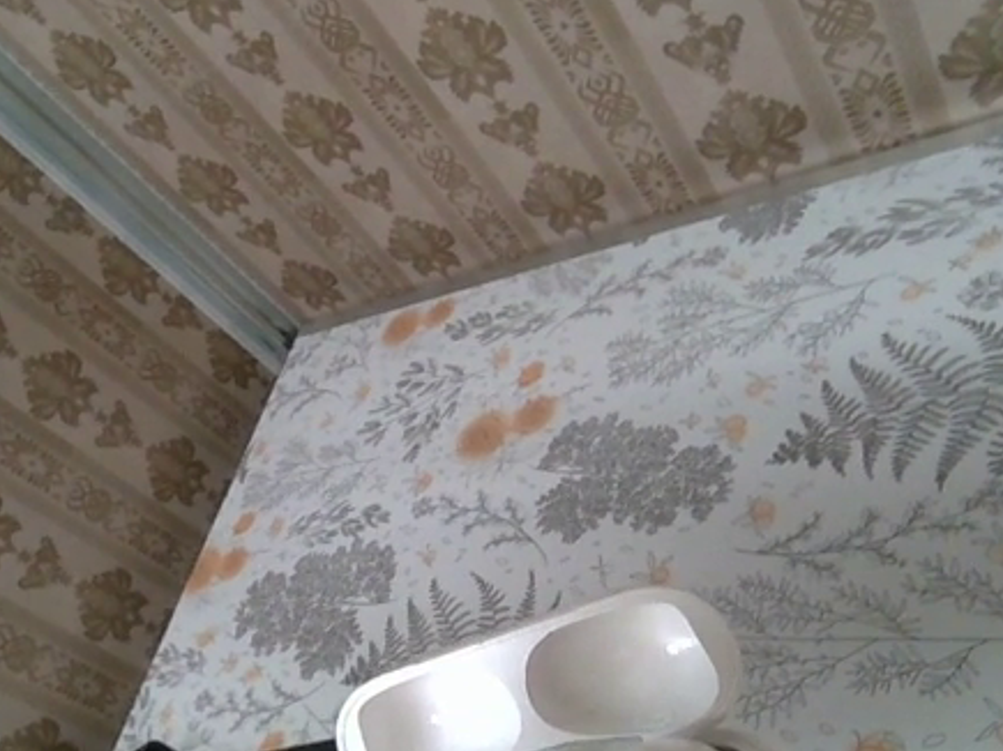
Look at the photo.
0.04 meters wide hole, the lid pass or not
Yes
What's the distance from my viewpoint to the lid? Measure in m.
0.121 meters
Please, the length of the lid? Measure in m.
0.059 meters
